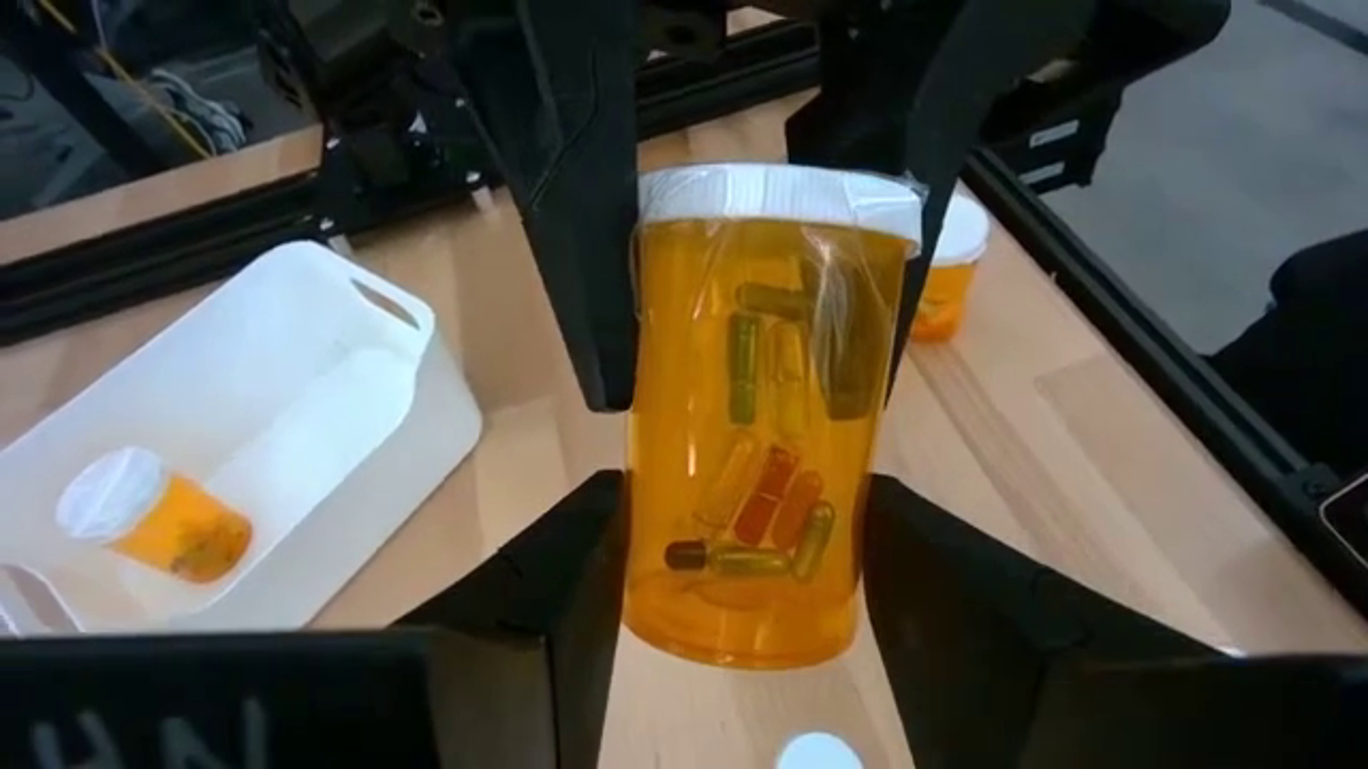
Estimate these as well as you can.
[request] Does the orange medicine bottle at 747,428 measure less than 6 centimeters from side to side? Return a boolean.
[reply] True
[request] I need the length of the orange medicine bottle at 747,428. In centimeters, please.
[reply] 6.8
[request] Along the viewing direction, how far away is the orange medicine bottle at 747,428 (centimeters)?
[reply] 9.3
